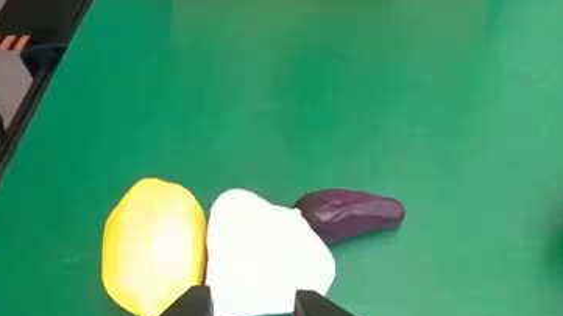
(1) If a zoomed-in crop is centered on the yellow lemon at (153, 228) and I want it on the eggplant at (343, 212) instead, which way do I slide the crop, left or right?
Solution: right
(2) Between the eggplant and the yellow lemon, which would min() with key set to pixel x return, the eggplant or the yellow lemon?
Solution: the yellow lemon
